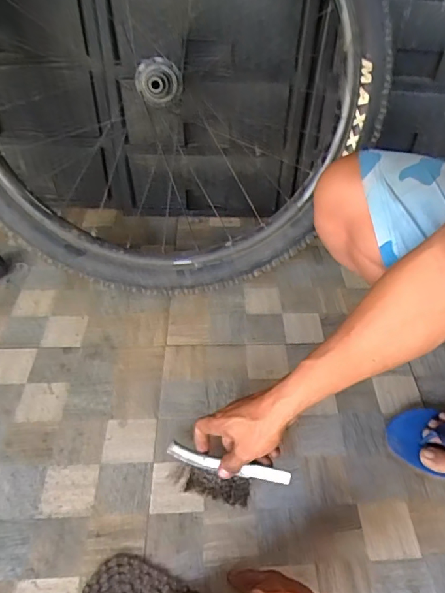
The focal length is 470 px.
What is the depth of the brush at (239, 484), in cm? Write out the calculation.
Edges: (167, 452), (290, 483)
Actual span across the view ≈ 15.7 cm
Span in pixels = √((290 - 167)² + (483 - 452)²) = 127 px
Distance from the camera = focal length × actual span / span in pixels = 470 × 15.7 / 127 = 58.1 cm
